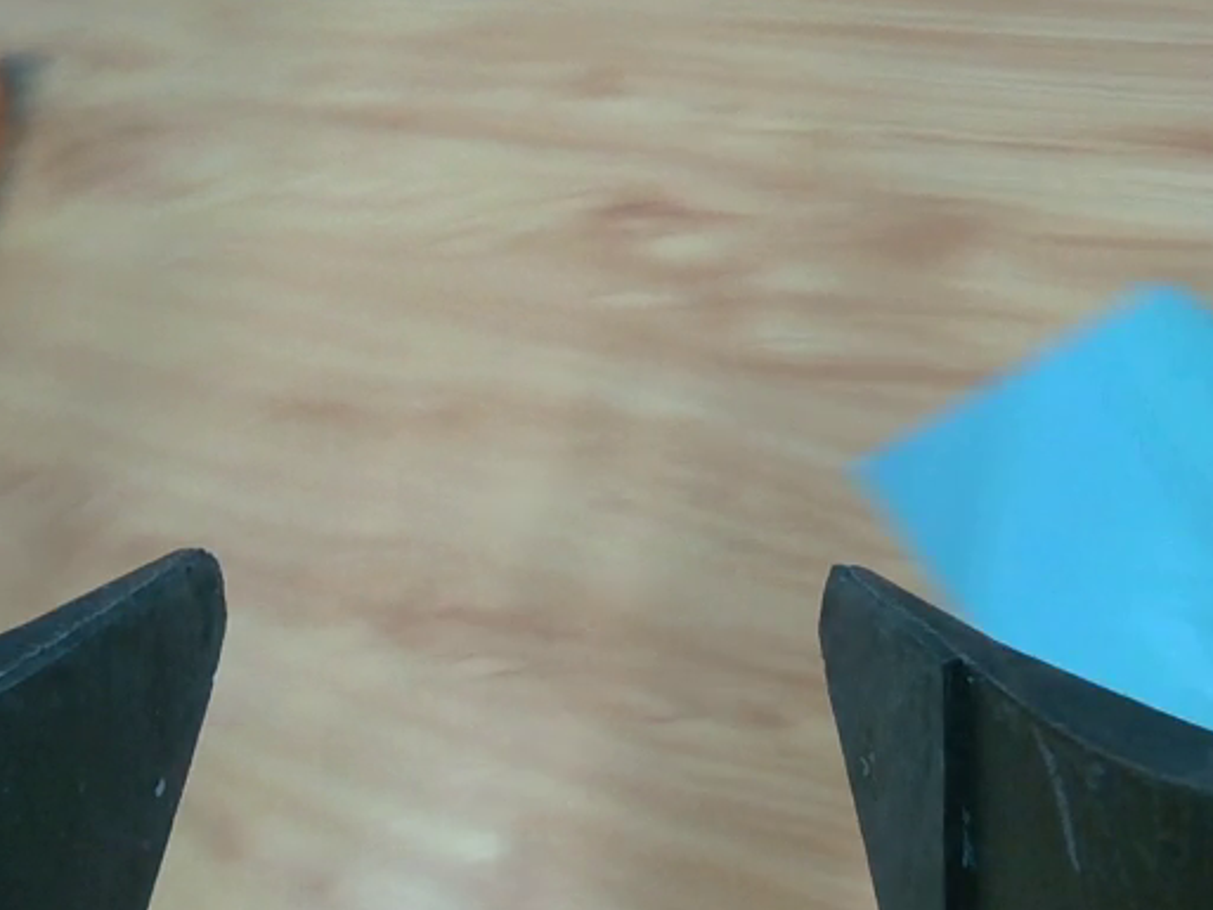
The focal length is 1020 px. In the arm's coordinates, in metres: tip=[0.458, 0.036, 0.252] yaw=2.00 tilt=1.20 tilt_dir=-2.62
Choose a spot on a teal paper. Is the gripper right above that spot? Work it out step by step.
Teal paper: at (1190, 518)
Spot straight below the gripper: (710, 699)
Gap right in the image ≈ 0.166 m
Gap up in the image ≈ 0.055 m
Image right, in the arm's axes = (cos(yaw), sin(yaw)) = (cos(2.00), sin(2.00)) = (-0.416, 0.909)
Image up, in the arm's axes = (-sin(yaw), cos(yaw)) = (-0.909, -0.416)
Move = gap right × image right + gap up × image up = 0.166 × (-0.416, 0.909) + 0.055 × (-0.909, -0.416) = (-0.119, 0.128) m
Goal = tip + move = (0.458, 0.036) + (-0.119, 0.128) = (0.339, 0.164) m
Distance to move = √((-0.119)² + 0.128²) = 0.175 m
Lined up (within 0.02 m)? 0.175 ≥ 0.02, so no
